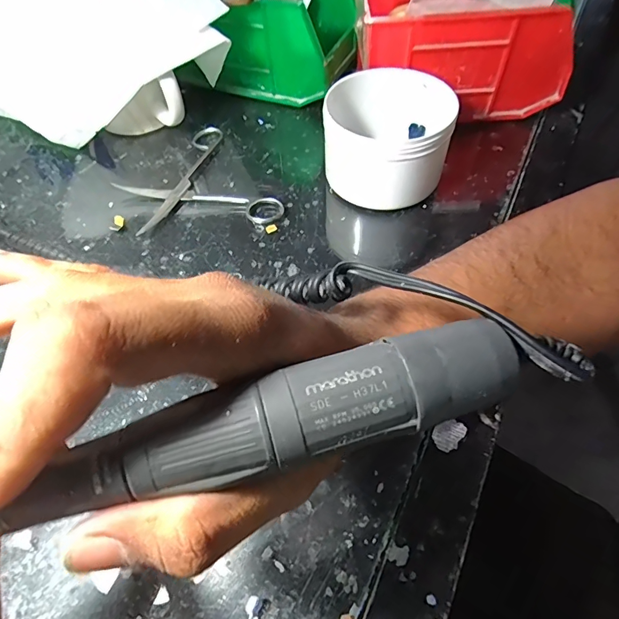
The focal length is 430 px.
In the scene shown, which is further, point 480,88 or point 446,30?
point 480,88

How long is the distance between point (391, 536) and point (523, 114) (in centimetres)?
35.6

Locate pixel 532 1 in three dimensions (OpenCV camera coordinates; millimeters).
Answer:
(162, -223, 310)

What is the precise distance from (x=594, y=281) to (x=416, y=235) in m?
0.120

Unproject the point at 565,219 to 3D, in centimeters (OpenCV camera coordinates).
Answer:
(13.8, -4.9, 23.1)

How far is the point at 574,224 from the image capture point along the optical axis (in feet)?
0.748

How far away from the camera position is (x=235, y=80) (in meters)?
0.413

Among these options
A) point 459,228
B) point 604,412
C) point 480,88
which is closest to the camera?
point 459,228

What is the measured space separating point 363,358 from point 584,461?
1.079m

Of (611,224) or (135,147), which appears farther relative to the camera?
(135,147)

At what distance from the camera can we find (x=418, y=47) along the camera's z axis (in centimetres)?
33.2

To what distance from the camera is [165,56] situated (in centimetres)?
33.5

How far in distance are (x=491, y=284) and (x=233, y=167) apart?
24.2cm

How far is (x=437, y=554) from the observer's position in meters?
0.200

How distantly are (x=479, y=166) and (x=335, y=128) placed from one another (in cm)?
13.1

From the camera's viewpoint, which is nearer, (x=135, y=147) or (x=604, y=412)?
(x=135, y=147)

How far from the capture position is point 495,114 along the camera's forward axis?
1.227 feet

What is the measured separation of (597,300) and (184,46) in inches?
13.18

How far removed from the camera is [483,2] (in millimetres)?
313

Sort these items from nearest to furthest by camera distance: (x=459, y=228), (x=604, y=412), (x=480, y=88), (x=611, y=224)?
(x=611, y=224) → (x=459, y=228) → (x=480, y=88) → (x=604, y=412)

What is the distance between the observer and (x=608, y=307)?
21.6 cm

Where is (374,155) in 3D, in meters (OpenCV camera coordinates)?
(0.044, -0.104, 0.288)

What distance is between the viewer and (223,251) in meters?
0.312
